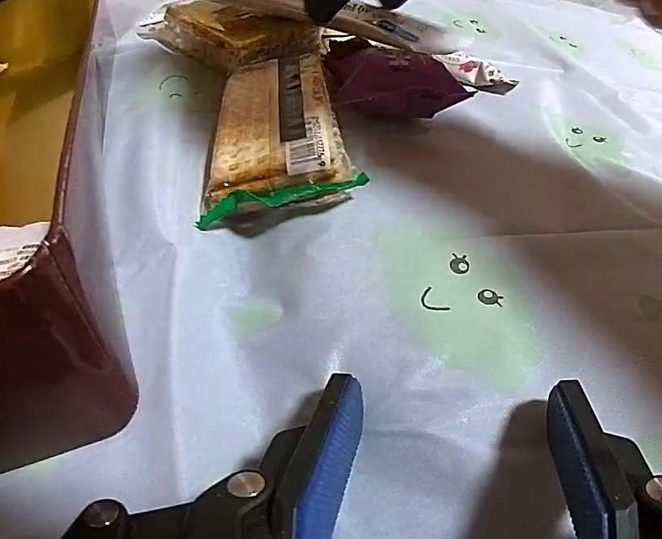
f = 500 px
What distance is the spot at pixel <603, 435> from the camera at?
Around 3.4 in.
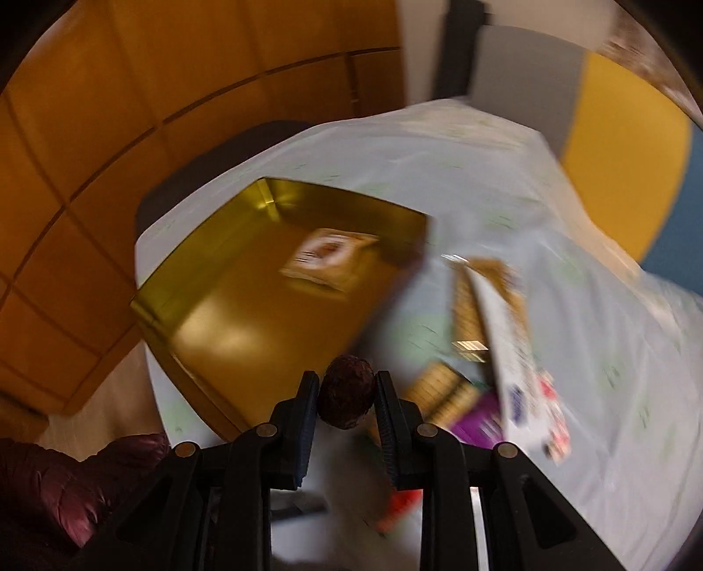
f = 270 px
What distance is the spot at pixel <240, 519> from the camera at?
Around 1.7 in.
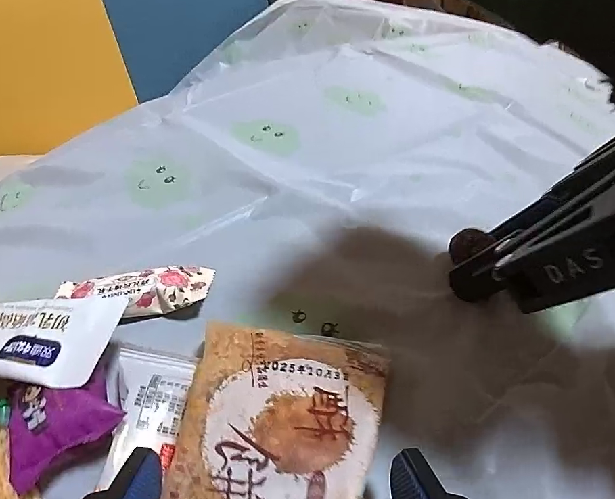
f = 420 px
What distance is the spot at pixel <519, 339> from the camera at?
Around 6.7 in.
